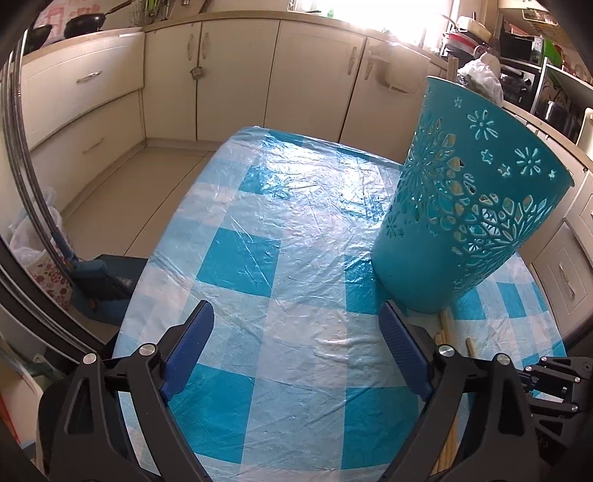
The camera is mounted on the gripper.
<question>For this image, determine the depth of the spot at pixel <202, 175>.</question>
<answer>approximately 23.6cm</answer>
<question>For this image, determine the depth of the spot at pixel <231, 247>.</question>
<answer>approximately 17.8cm</answer>
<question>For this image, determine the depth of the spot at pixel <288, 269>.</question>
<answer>approximately 17.4cm</answer>
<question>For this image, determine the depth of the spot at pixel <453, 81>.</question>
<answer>approximately 58.5cm</answer>
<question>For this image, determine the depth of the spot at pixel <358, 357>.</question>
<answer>approximately 13.4cm</answer>
